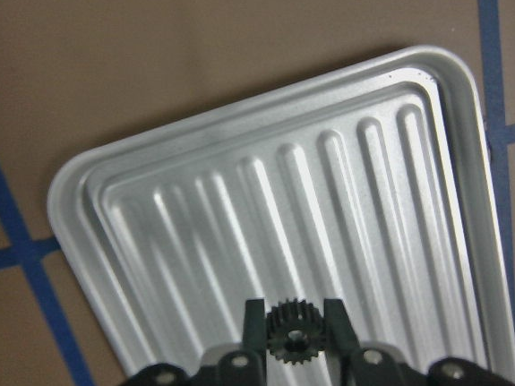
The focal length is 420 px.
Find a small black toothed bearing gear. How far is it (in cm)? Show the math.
Location: (296, 335)
Opposite edges: (293, 300), (297, 362)
Span in the image = √((297 - 293)² + (362 - 300)²) = 62 px
Actual span ≈ 2.1 cm
Depth = focal length · actual span / span in the image = 420 · 2.1 / 62 = 14.2 cm
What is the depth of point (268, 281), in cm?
21.2
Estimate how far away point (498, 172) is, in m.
0.216
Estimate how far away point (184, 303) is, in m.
0.210
